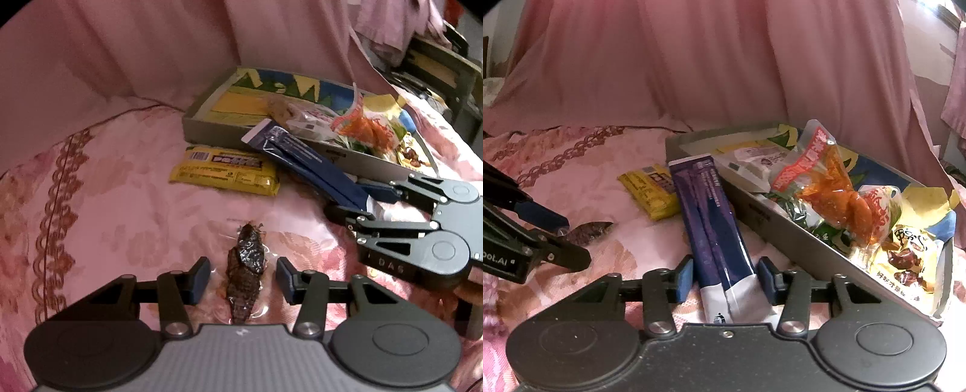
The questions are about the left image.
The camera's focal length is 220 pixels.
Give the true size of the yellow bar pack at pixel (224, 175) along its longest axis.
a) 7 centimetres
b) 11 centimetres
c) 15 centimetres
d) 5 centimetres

b

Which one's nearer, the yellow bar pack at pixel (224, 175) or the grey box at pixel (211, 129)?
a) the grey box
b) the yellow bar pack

b

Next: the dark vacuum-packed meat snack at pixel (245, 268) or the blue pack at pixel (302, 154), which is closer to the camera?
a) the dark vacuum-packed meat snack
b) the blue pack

a

